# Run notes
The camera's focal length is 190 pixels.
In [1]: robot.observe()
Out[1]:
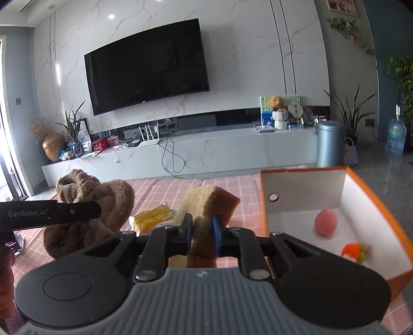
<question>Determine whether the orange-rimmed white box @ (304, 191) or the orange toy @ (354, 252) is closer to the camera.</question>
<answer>the orange toy</answer>
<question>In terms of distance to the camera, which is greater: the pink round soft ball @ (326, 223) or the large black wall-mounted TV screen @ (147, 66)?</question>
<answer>the large black wall-mounted TV screen</answer>
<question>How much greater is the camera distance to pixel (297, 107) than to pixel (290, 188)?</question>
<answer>~115 centimeters</answer>
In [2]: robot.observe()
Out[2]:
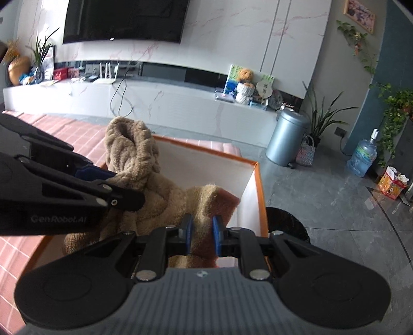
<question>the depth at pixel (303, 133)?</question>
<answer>~128 centimeters</answer>
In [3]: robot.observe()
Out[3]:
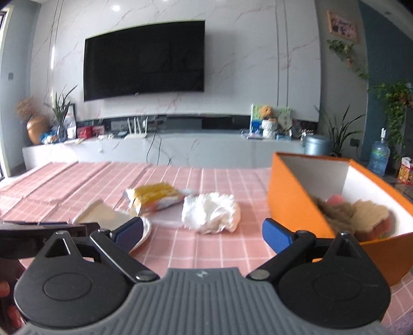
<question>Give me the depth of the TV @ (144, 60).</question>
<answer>~146 centimeters</answer>
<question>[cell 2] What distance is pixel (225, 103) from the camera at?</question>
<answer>~141 centimeters</answer>
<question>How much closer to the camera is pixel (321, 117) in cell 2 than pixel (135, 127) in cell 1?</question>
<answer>39 centimeters</answer>
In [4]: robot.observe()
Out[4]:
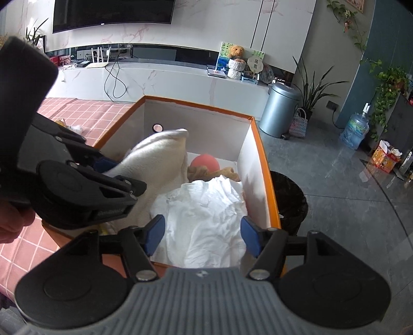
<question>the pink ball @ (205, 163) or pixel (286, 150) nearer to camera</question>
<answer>the pink ball @ (205, 163)</answer>
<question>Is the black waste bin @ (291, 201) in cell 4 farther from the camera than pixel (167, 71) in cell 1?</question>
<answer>no</answer>
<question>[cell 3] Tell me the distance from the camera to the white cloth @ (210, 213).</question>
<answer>~34 centimeters</answer>
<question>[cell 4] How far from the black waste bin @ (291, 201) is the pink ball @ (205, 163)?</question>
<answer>~48 centimeters</answer>
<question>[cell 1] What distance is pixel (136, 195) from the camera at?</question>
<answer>~62 centimeters</answer>
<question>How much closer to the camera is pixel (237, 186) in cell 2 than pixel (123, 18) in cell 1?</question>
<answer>102 centimeters</answer>
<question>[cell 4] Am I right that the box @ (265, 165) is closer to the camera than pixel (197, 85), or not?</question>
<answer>yes</answer>
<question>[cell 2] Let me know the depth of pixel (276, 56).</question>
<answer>~135 centimeters</answer>
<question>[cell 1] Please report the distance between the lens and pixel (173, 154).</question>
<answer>~166 centimeters</answer>
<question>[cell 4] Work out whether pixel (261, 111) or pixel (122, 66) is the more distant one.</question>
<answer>pixel (261, 111)</answer>
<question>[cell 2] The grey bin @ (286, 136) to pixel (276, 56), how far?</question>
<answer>~73 centimeters</answer>
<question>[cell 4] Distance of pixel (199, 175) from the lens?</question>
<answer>~29 centimeters</answer>
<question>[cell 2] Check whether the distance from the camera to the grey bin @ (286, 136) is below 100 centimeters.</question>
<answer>no</answer>
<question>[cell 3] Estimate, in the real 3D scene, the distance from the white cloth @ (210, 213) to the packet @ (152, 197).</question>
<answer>~12 centimeters</answer>
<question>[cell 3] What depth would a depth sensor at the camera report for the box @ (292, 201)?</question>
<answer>~26 centimeters</answer>
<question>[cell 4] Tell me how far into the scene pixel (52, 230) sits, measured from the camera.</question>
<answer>~12 centimeters</answer>
